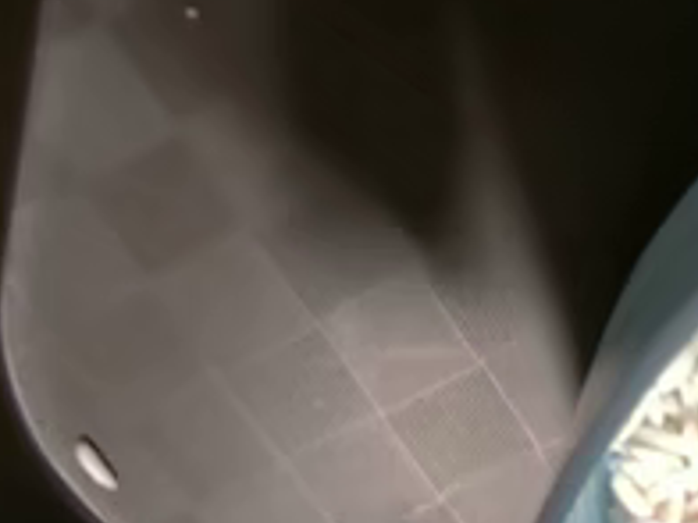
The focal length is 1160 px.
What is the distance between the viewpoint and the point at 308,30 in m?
0.111

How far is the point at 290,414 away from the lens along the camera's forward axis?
0.423 feet

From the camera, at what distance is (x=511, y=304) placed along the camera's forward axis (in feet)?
0.396

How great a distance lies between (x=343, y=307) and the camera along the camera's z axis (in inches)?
4.84

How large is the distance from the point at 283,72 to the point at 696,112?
0.133ft

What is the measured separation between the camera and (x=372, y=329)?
12.4 cm

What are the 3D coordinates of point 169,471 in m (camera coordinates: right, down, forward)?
(-0.019, 0.023, 0.134)

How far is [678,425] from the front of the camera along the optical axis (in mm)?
112

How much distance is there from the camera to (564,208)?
11.6cm

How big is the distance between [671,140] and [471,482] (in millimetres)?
45

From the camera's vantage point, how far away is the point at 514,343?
0.401 ft

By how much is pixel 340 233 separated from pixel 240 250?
0.034ft

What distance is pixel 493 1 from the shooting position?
0.354 ft

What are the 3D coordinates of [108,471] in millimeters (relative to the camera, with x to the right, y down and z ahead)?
(-26, 23, 134)

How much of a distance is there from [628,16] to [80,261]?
2.40 inches

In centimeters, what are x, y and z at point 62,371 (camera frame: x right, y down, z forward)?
(-3.0, 1.1, 13.0)
